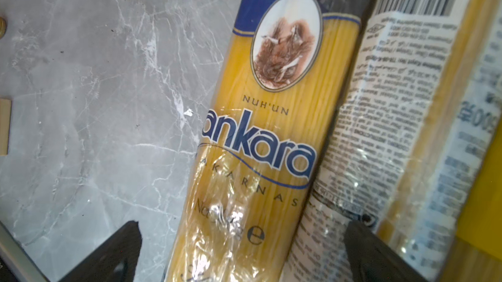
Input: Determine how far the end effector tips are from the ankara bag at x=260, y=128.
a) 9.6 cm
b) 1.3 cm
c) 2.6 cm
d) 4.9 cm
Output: d
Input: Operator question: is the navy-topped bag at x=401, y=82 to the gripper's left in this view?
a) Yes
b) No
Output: b
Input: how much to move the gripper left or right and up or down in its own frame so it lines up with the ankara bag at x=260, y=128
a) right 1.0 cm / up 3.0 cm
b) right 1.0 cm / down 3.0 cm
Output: a
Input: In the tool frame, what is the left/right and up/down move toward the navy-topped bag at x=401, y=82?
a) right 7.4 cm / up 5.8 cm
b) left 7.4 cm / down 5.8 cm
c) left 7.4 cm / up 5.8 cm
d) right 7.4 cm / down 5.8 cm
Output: a
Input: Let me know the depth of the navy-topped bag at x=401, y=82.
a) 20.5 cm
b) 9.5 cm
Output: b
